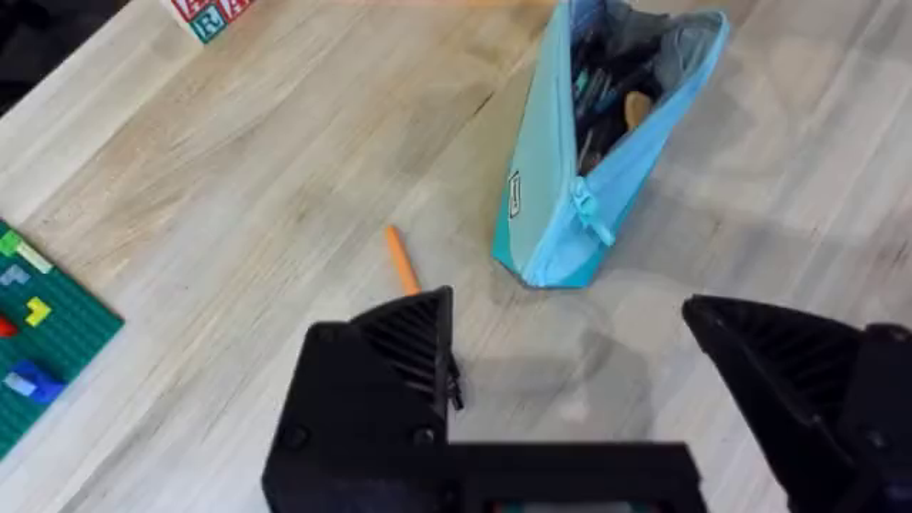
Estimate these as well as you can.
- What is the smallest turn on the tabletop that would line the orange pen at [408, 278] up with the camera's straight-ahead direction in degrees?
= 25
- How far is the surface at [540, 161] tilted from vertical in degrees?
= 20
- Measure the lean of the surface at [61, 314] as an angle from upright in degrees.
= 87
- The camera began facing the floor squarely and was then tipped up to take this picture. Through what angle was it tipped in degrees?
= 16
